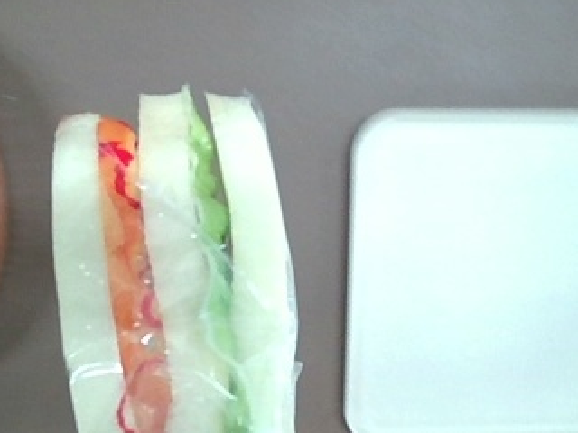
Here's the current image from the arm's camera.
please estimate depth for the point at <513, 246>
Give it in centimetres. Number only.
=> 54.8
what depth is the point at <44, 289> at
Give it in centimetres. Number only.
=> 52.2
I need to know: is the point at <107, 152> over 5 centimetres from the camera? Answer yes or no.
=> yes
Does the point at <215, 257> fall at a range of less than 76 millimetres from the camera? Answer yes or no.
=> no
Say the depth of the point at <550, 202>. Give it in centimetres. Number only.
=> 54.6
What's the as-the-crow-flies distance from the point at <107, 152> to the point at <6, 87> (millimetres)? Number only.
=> 412
